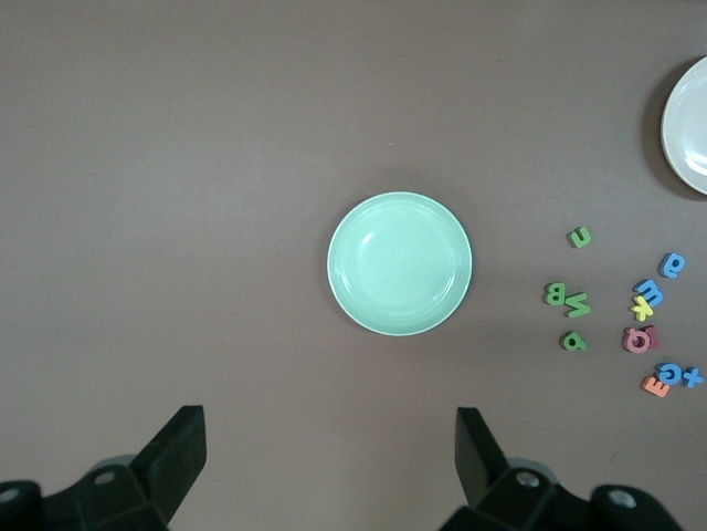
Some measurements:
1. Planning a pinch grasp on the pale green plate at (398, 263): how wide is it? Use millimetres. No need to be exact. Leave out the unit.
200
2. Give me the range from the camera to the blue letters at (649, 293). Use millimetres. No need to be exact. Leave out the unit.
610
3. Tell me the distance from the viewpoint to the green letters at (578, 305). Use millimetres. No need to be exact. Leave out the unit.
613
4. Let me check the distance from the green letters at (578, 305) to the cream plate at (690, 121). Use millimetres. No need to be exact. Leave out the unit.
294
